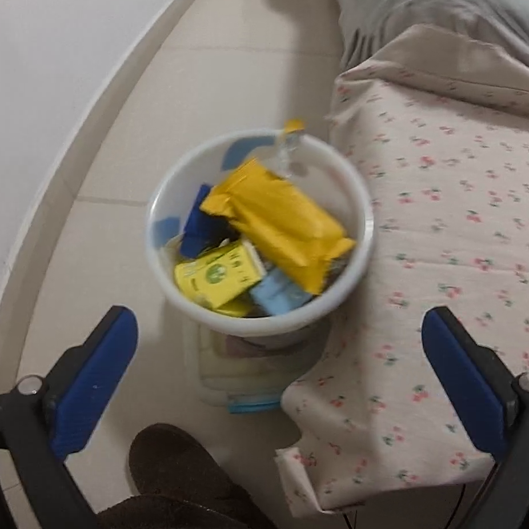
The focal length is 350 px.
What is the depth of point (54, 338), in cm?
48.3
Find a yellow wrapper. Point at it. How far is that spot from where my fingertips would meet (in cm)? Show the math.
Where the fingertips would meet: pixel (278, 306), depth ≈ 13.1 cm
Yellow wrapper: pixel (291, 232), depth ≈ 26.2 cm
Forward = object depth - fingertip depth = 26.2 - 13.1 = 13.1 cm
Right of the fingertips ≈ 1.0 cm
Down from the fingertips ≈ -2.2 cm
Total distance = √(forward² + right² + down²) = √(13.1² + 1.0² + (-2.2)²) = 13.3 cm
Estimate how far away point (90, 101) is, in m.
0.67
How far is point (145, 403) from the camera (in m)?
0.45
